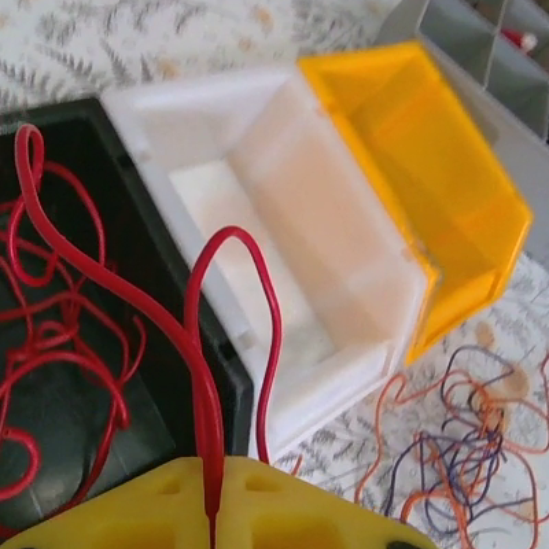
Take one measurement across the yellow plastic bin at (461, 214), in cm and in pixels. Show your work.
Physical size ≈ 17.9 cm
Edges: (382, 48), (478, 309)
Size in the image = √((478 - 382)² + (309 - 48)²) = 278 px
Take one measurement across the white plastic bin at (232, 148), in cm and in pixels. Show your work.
Physical size ≈ 18.4 cm
Edges: (210, 77), (363, 396)
Size in the image = √((363 - 210)² + (396 - 77)²) = 354 px
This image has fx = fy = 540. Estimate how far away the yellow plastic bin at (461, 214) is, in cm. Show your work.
Distance from the camera = focal length × physical size / size in the image = 540 × 17.9 / 278 = 34.8 cm
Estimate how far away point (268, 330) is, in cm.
31.5
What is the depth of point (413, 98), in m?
0.354
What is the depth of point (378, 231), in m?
0.275
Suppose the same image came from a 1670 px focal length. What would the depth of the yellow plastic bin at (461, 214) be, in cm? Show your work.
Distance from the camera = focal length × physical size / size in the image = 1670 × 17.9 / 278 = 107.5 cm
